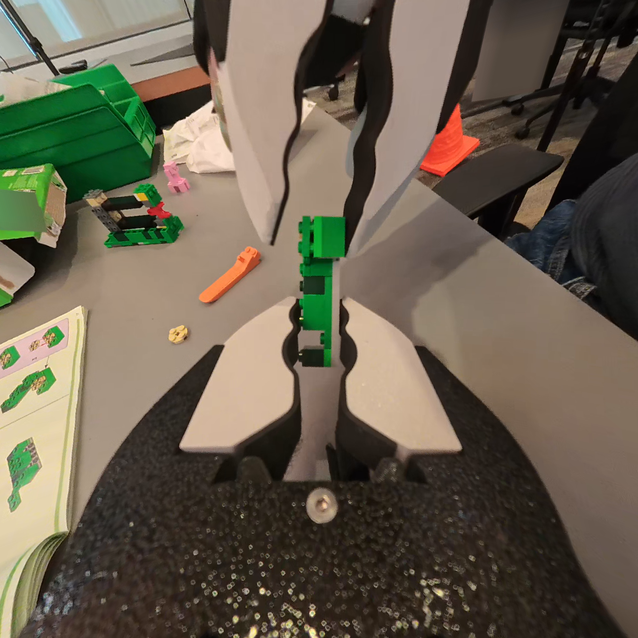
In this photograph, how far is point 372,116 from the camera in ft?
0.328

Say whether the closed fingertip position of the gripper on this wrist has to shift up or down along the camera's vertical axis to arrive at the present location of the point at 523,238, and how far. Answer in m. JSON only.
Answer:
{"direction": "up", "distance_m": 0.092}

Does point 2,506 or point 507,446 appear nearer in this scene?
point 507,446

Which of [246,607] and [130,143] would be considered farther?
[130,143]

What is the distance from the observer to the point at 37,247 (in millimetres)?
369

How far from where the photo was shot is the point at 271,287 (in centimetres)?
24.4

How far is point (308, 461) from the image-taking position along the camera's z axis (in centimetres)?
15.1

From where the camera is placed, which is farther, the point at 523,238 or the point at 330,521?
the point at 523,238

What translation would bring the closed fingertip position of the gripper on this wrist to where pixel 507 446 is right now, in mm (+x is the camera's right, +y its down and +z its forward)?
(45, 39, -80)

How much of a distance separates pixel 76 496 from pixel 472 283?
0.301m

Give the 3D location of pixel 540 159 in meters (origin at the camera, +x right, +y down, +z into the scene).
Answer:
(0.324, -0.233, 0.391)

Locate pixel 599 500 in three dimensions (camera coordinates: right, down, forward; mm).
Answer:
(128, 83, 122)

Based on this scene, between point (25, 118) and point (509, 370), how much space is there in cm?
62.3

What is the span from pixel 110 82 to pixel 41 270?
421mm

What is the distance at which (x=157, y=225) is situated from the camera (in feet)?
1.025

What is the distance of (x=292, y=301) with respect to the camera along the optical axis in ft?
0.393

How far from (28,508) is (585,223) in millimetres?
448

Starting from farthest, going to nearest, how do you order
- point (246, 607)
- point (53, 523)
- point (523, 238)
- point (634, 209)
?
point (523, 238)
point (634, 209)
point (53, 523)
point (246, 607)

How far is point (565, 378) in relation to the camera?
156mm

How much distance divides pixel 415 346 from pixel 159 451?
0.081 metres

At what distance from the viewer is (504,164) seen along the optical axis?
0.394 meters

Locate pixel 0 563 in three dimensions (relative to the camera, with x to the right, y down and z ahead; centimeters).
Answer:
(-17.0, 13.0, 14.3)

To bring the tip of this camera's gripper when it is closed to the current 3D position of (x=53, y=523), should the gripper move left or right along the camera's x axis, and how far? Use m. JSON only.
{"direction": "left", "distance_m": 0.149}

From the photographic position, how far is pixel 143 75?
1.939 feet

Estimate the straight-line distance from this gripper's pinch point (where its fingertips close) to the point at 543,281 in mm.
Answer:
176

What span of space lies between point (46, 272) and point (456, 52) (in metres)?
0.446

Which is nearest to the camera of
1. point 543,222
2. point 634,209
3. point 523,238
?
point 634,209
